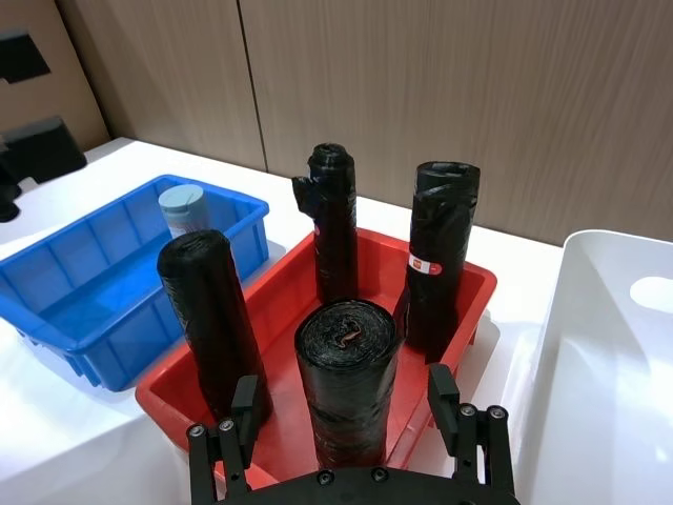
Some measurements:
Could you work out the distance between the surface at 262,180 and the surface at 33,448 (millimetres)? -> 449 mm
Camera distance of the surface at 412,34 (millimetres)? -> 443 mm
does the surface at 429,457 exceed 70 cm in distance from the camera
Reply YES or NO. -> NO
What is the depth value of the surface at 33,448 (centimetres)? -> 32.2 cm
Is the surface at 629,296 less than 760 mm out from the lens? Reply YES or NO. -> YES
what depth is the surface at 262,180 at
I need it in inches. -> 26.0 in
